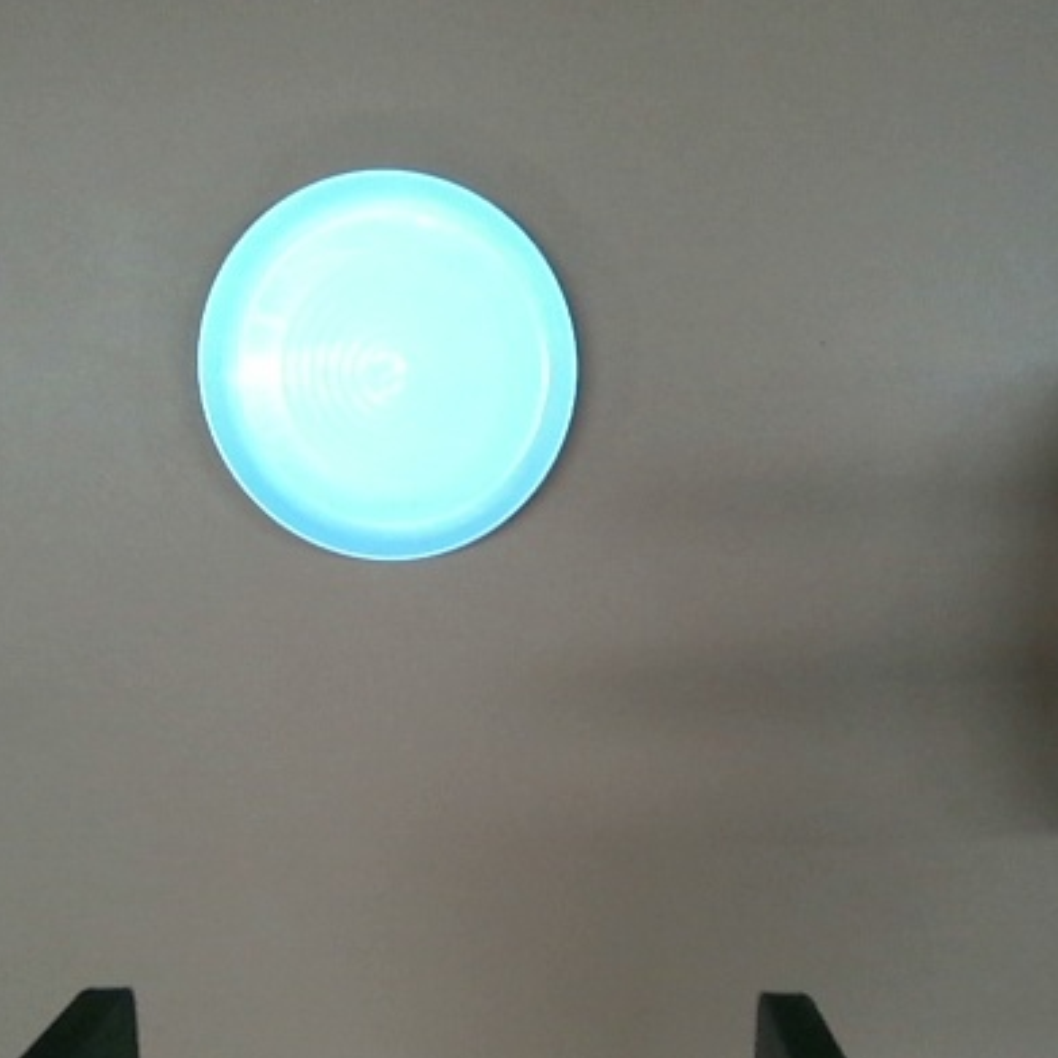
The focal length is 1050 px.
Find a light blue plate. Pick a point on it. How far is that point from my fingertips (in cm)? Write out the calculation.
Where the fingertips would meet: pixel (446, 1052), depth ≈ 16.4 cm
Light blue plate: pixel (385, 347), depth ≈ 52.4 cm
Ahead = object depth - fingertip depth = 52.4 - 16.4 = 36.0 cm
Right of the fingertips ≈ -5.3 cm
Down from the fingertips ≈ -21.6 cm
Total distance = sqrt(ahead^2 + right^2 + down^2) = sqrt(36.0^2 + (-5.3)^2 + (-21.6)^2) = 42.3 cm
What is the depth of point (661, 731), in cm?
57.3
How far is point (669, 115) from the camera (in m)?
0.506
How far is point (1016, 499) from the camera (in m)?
0.548
